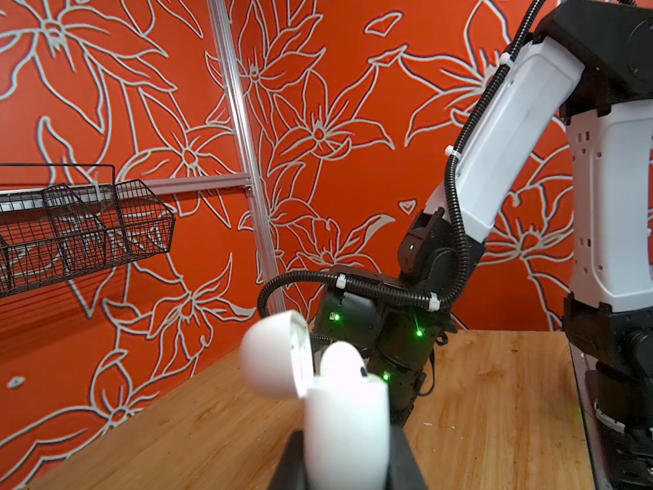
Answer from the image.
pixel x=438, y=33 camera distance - 69.2 centimeters
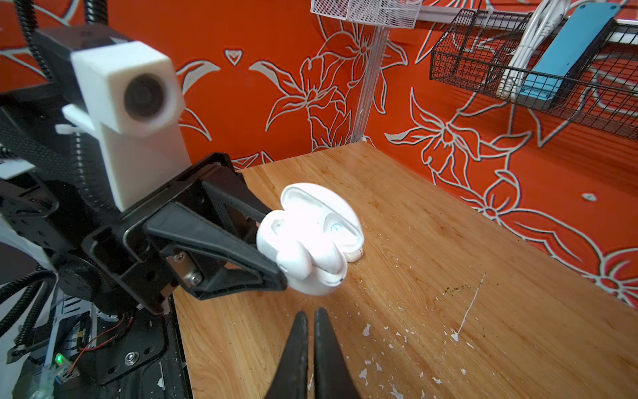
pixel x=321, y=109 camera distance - 76.6 centimeters
